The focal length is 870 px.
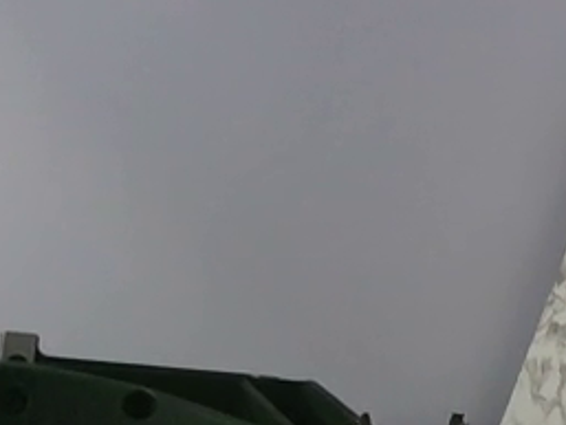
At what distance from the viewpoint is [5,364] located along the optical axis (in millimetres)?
249

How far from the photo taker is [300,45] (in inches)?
32.30

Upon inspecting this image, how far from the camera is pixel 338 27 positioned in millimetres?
820

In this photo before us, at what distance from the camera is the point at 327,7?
820 millimetres

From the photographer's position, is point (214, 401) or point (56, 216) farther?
point (56, 216)

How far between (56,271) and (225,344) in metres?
0.16

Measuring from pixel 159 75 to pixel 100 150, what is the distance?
0.08m

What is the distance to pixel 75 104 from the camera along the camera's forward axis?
82.0cm

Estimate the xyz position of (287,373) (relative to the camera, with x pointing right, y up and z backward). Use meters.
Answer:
(0.004, -0.153, -0.827)

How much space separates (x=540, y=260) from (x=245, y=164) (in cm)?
29.6

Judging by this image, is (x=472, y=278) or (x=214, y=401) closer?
(x=214, y=401)

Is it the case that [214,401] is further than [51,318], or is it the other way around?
[51,318]

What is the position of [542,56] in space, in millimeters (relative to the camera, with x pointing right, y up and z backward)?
(247, 151, -821)

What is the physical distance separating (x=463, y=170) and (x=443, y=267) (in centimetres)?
9.5

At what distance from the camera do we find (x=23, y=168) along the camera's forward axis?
822 mm

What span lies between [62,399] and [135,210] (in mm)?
585

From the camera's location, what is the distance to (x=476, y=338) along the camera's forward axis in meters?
0.83

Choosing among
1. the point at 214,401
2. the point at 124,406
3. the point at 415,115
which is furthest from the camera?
the point at 415,115

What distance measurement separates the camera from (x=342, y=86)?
822 millimetres

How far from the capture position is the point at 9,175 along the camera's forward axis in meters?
0.82

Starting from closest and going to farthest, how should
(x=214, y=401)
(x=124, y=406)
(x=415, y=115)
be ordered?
(x=124, y=406) < (x=214, y=401) < (x=415, y=115)

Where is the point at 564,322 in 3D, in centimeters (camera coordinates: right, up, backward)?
(25.0, -9.6, -74.1)

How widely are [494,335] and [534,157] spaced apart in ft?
0.58
